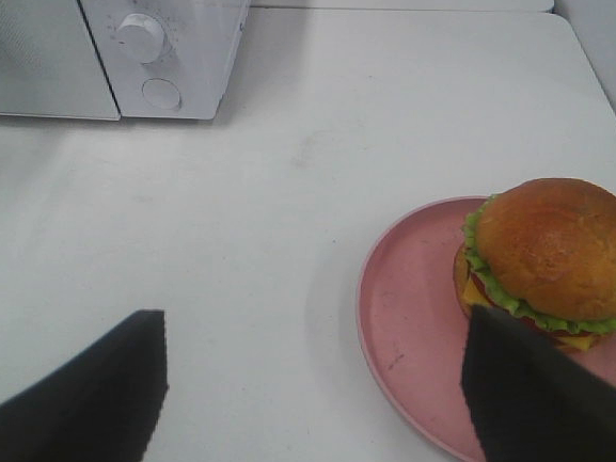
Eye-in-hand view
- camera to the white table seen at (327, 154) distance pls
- 51.0 cm
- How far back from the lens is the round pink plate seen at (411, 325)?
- 38.9 cm
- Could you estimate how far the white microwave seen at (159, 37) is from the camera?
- 43.9 cm
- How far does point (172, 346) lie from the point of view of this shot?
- 39.1 cm
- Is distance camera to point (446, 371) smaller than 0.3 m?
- no
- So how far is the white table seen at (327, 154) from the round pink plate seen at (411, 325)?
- 19.5 cm
